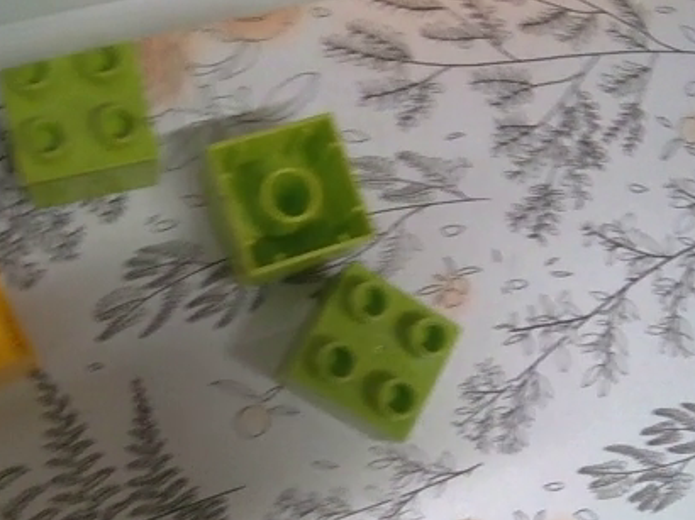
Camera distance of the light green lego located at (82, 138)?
148 mm
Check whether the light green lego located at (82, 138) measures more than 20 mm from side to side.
yes
